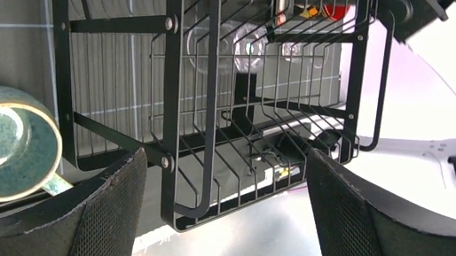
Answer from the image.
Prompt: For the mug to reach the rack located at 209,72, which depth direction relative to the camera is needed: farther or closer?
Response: Closer

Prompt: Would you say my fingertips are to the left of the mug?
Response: No

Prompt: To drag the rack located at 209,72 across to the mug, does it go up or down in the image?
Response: Down

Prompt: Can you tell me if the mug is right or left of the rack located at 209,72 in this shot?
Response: Left

